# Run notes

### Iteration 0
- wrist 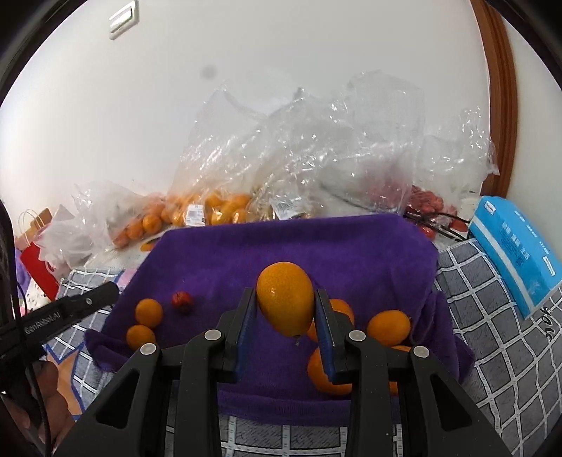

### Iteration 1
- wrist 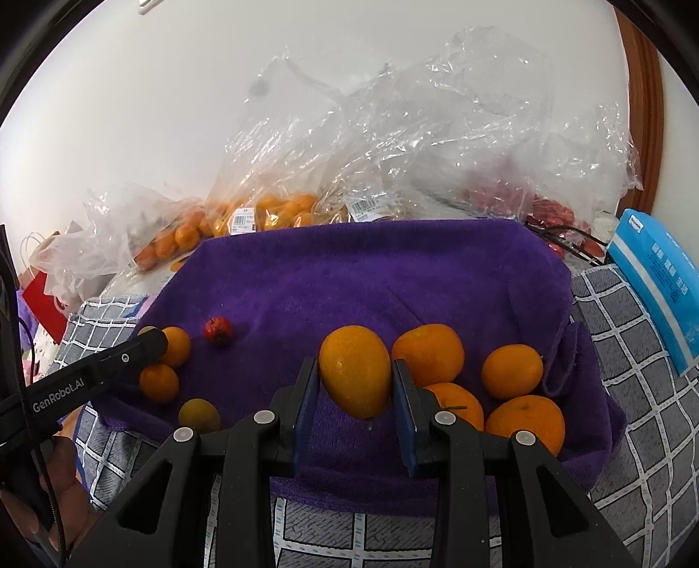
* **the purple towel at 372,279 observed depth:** 22.5 cm
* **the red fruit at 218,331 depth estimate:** 18.7 cm
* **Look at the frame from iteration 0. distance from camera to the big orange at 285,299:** 10.3 cm
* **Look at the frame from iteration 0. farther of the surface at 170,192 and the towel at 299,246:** the surface at 170,192
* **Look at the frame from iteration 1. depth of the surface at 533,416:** 8.8 cm
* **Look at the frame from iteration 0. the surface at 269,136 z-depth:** 30.6 cm
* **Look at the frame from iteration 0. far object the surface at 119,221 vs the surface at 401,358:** the surface at 119,221
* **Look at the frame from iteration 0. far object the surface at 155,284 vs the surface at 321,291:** the surface at 155,284
